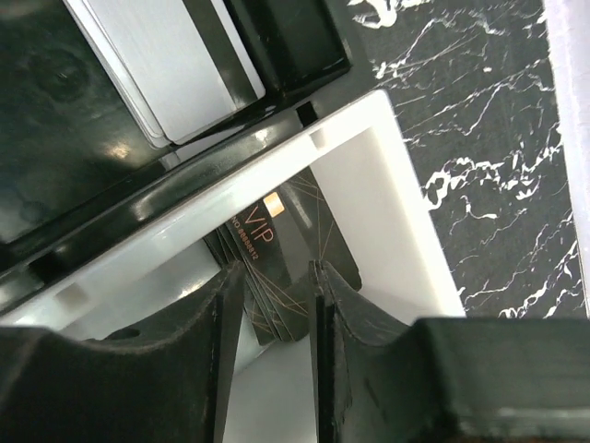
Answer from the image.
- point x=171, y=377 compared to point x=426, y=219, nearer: point x=171, y=377
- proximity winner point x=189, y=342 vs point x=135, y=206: point x=189, y=342
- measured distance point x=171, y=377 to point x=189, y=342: 1.1 cm
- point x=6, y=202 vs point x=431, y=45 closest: point x=6, y=202
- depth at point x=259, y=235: 18.5 cm
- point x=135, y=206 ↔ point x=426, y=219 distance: 11.0 cm
